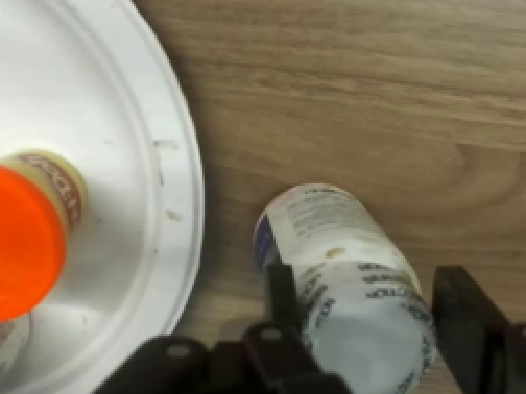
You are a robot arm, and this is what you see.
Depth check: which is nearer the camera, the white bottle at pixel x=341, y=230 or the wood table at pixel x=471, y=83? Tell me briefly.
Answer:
The white bottle is closer to the camera.
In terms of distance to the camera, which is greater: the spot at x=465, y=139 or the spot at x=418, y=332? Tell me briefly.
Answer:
The spot at x=465, y=139, by depth.
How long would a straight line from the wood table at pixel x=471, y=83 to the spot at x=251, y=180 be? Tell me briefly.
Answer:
About 9 centimeters.
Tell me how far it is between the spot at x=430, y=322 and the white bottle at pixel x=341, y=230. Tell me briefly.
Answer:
approx 4 centimeters
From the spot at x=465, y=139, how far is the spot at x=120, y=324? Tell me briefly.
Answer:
15 centimeters
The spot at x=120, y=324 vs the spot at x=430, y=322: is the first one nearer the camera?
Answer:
No.
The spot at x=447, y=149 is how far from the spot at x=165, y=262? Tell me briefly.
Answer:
About 11 centimeters, straight-line.
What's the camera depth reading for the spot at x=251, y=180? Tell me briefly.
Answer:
It's about 24 centimeters away.
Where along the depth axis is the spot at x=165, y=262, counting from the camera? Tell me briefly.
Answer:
Estimated at 23 centimeters.
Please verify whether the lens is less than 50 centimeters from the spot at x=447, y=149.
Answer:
Yes.
